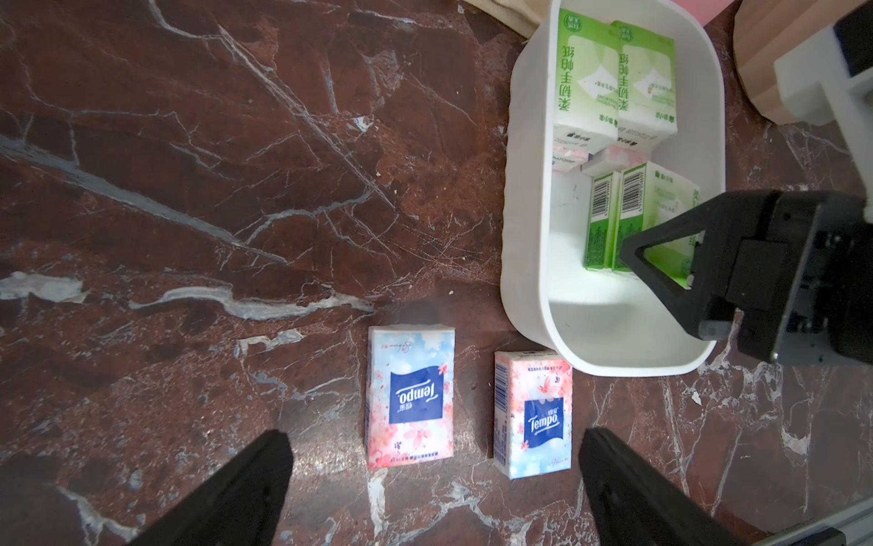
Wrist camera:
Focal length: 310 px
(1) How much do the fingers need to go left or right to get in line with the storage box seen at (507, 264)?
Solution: Seen from the wrist camera, the storage box seen at (507, 264) is offset from the fingertips by 5.1 centimetres to the right.
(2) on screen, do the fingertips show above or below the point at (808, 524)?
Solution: In the image, the fingertips are above the point at (808, 524).
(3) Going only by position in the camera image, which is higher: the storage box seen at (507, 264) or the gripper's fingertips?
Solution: The storage box seen at (507, 264) is higher in the camera image.
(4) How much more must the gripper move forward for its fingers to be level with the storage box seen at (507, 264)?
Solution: Along where the gripper points, the separation between its tips and the storage box seen at (507, 264) is 13.0 centimetres.
